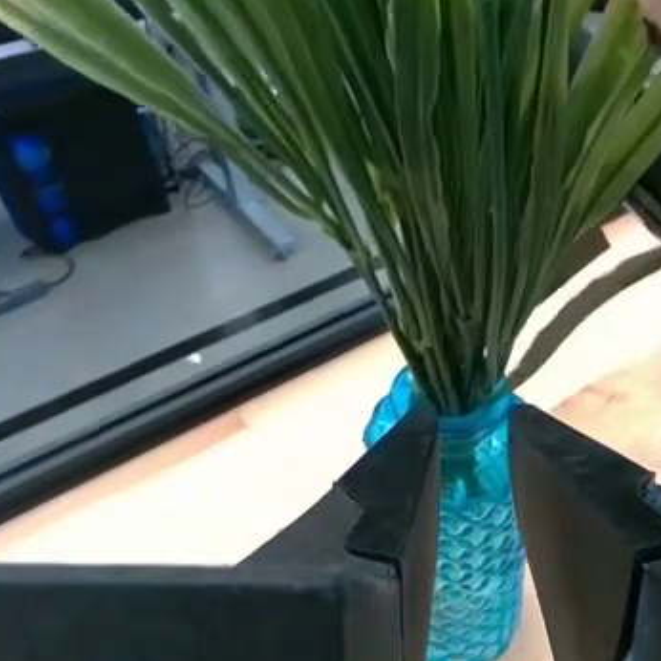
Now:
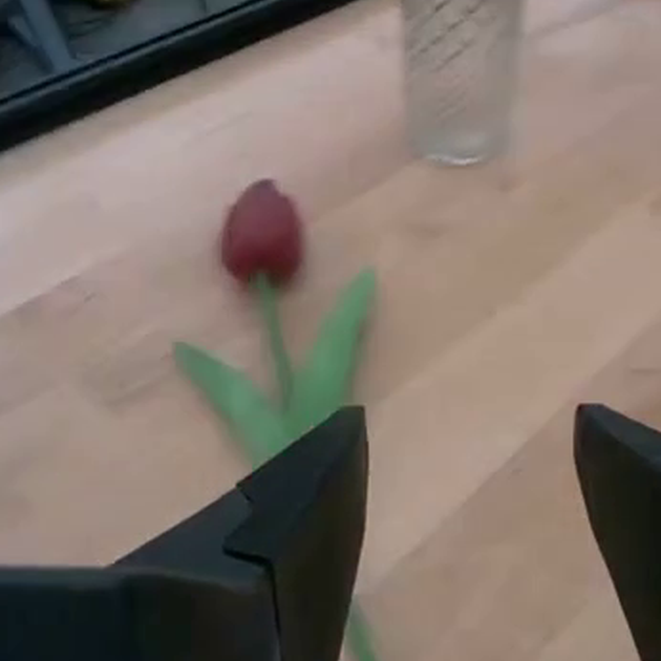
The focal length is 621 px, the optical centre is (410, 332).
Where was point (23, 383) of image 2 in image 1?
hidden
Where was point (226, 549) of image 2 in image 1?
on the gripper
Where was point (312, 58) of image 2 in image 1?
out of view
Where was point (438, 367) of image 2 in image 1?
out of view
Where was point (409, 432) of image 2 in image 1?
out of view
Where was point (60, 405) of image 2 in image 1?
hidden
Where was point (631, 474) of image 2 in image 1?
on the gripper
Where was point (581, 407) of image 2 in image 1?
on the gripper
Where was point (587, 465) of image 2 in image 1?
on the gripper
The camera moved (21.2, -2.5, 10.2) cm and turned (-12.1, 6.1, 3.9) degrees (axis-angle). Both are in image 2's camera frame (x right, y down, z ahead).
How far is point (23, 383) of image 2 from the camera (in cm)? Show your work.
In image 1: hidden, so can't triangulate
Depth by eye ≈ 23.7 cm
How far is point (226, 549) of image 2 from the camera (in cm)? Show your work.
In image 1: it moves with the camera, so can't triangulate
Depth by eye ≈ 6.0 cm
